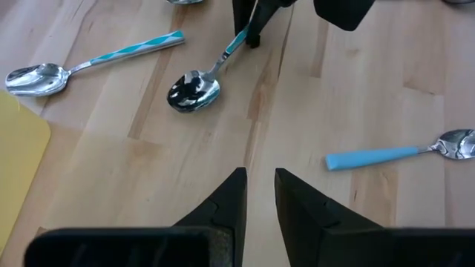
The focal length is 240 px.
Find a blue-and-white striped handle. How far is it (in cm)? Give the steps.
Pixel: (172, 39)
Endpoints: (92, 65), (183, 35)
Apparent size = √((183 − 92)² + (65 − 35)²) = 96 px
Physical size ≈ 9.9 cm
Depth = focal length × physical size ÷ apparent size = 240 × 9.9 ÷ 96 = 24.8 cm
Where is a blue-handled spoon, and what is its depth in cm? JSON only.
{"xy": [454, 144], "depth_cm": 22.9}
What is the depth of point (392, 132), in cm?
23.8
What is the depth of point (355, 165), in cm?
22.2
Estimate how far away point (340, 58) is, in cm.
26.3
